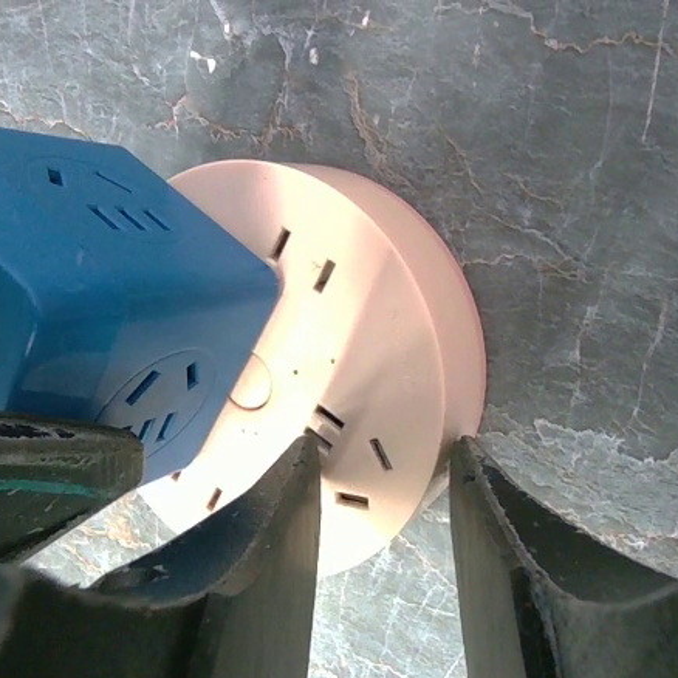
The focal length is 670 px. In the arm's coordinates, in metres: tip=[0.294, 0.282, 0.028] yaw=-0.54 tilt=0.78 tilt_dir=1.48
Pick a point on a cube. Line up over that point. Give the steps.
Cube: at (20, 294)
Where the gripper would land: (387, 448)
Error right in the image ≈ -0.031 m
Error up in the image ≈ 0.038 m
Image right, in the arm's axes = (cos(yaw), sin(yaw)) = (cos(-0.54), sin(-0.54)) = (0.858, -0.514)
Image up, in the arm's axes = (-sin(yaw), cos(yaw)) = (0.514, 0.858)
Move = error right * image right + error up * image up = -0.031 * (0.858, -0.514) + 0.038 * (0.514, 0.858) = (-0.007, 0.049) m
New position = tip + move = (0.294, 0.282) + (-0.007, 0.049) = (0.287, 0.331) m
Length of the move = sqrt((-0.007)^2 + 0.049^2) = 0.049 m
Lined up before the move (within 0.02 m)? 0.049 >= 0.02, so no
